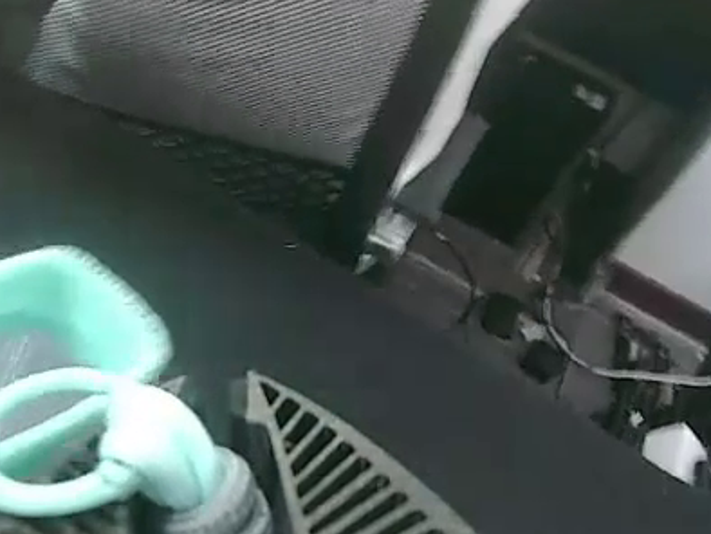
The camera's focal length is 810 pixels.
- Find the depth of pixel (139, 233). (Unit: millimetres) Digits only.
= 433
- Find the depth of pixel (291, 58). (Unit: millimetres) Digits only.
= 501
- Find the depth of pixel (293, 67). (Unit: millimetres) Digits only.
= 506
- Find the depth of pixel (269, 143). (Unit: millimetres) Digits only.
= 552
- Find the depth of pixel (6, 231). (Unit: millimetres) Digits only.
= 405
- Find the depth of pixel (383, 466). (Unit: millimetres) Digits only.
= 101
